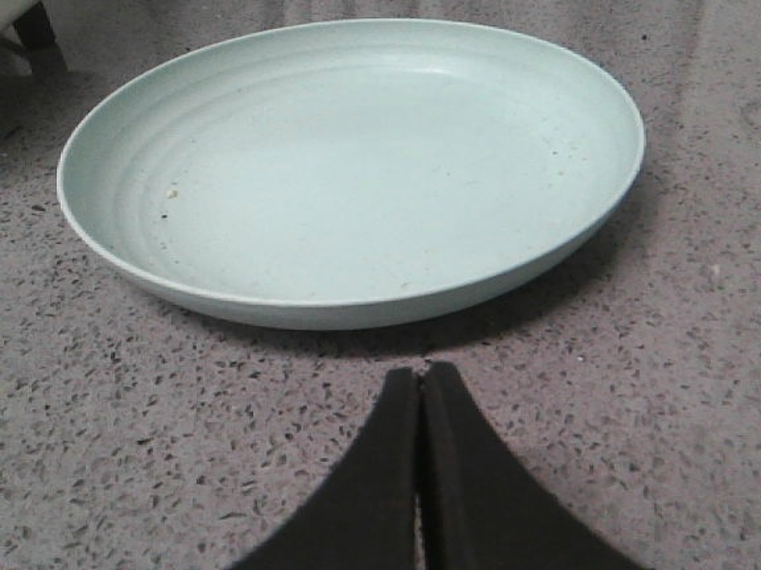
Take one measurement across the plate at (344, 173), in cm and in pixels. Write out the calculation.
Real size ≈ 18.6 cm
Edges: (58, 174), (635, 174)
Size in pixels = 635 − 58 = 577 px
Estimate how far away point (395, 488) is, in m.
0.075
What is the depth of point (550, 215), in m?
0.226
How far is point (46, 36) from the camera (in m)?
0.381
